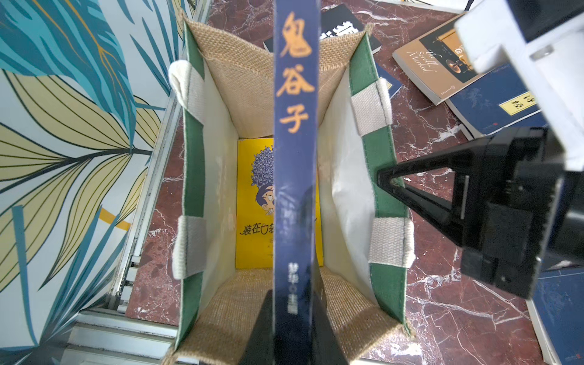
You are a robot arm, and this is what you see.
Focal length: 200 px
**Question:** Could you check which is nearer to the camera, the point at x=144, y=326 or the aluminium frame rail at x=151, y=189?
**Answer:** The point at x=144, y=326 is nearer.

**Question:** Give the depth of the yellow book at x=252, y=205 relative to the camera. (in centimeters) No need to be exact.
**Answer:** Roughly 35cm.

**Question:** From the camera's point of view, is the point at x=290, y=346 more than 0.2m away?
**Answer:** Nope

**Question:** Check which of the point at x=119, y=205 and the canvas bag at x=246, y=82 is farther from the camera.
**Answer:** Looks like the point at x=119, y=205.

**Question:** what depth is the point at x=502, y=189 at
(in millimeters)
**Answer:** Approximately 111mm.

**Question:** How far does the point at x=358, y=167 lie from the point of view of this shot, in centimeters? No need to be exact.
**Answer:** Estimated at 22cm.

